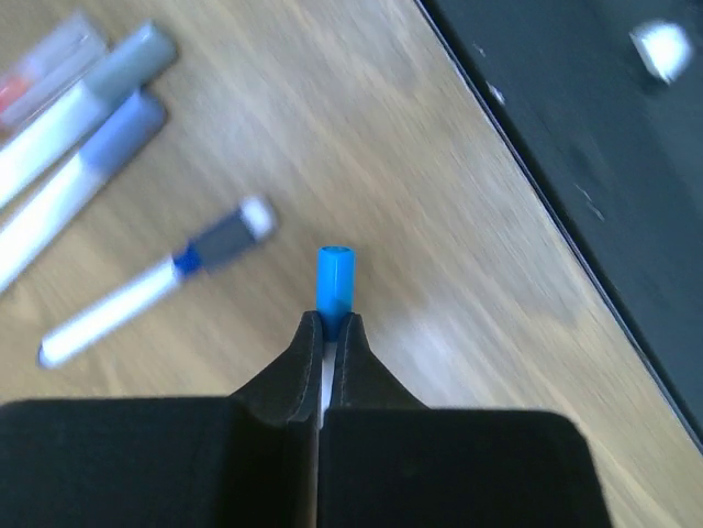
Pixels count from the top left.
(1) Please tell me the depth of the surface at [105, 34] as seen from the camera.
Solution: About 5.6 inches
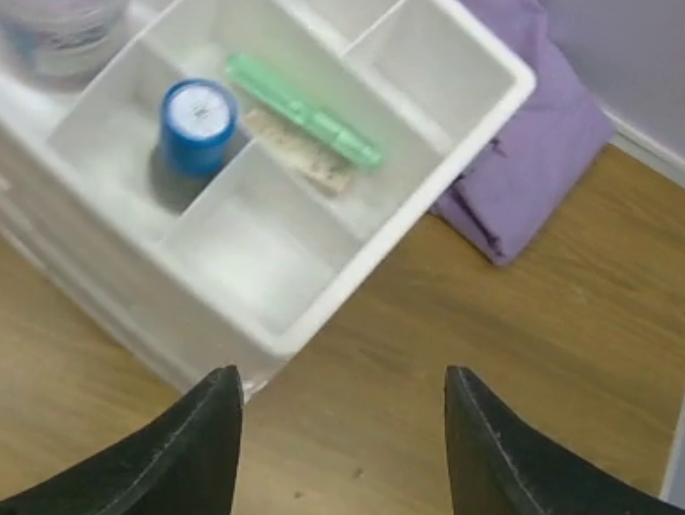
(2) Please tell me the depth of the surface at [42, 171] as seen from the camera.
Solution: About 11.7 inches
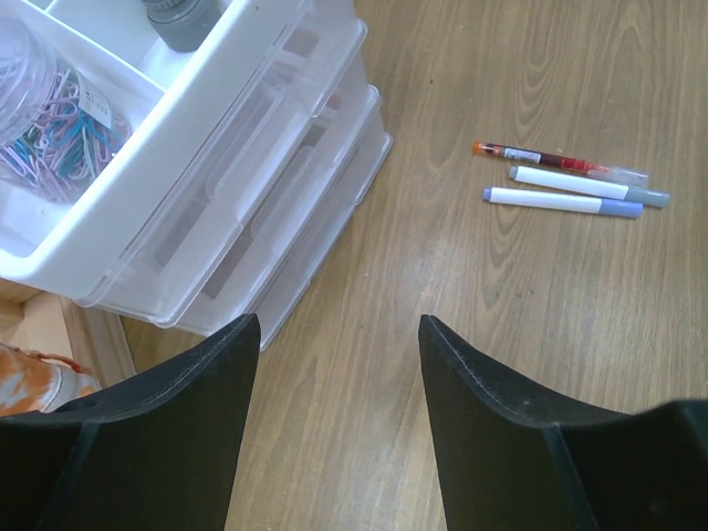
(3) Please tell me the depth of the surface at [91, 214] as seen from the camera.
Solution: About 7.0 inches
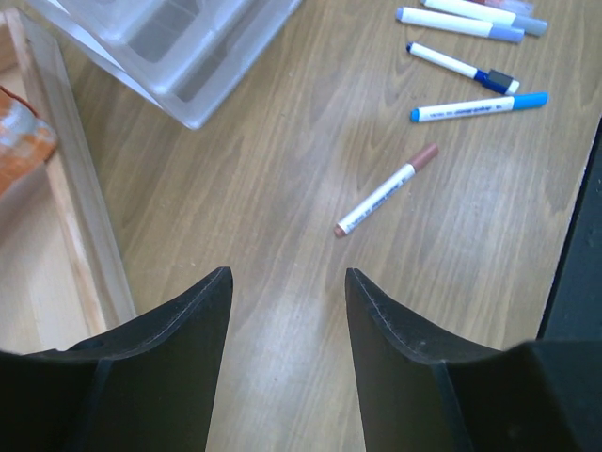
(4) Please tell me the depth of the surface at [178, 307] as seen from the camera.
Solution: About 4.0 inches
